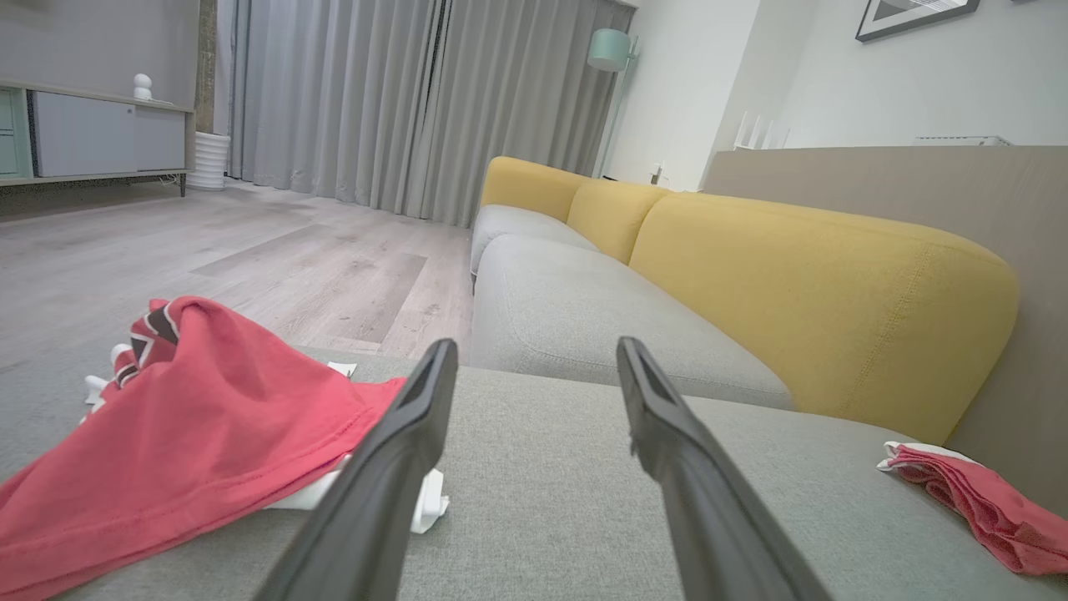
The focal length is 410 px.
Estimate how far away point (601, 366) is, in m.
0.665
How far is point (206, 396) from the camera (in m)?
0.189
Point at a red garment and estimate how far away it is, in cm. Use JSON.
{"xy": [228, 420], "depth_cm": 19.1}
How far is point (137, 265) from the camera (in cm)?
133.3
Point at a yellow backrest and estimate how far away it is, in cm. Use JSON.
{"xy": [865, 301], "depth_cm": 71.0}
